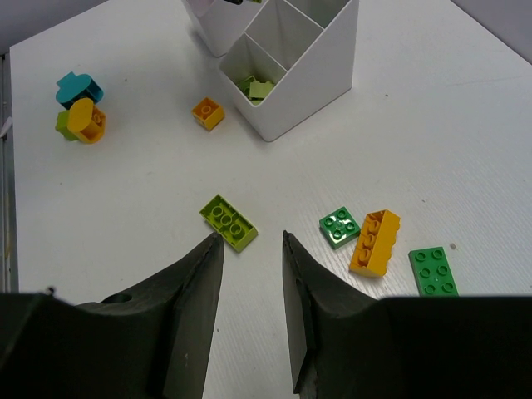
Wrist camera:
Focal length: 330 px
- Straight-line distance from the fingertips of the gripper to the green brick located at x=338, y=226: at most 500 mm?
- Yes.
- Across the image, toward the small orange lego located at x=208, y=112, which way does the green brick located at x=338, y=226 need to go? Left or right?
- Left.
- To reach the small green lego located at x=220, y=215, which way would the green brick located at x=338, y=226 need to slide across the image, right or left?
- Left.
- in the photo, does the small orange lego located at x=208, y=112 have to go down or up to get to the green brick located at x=338, y=226?
- Down.
- Looking from the small orange lego located at x=208, y=112 in the image, is the small green lego located at x=220, y=215 up or down?
- Down.
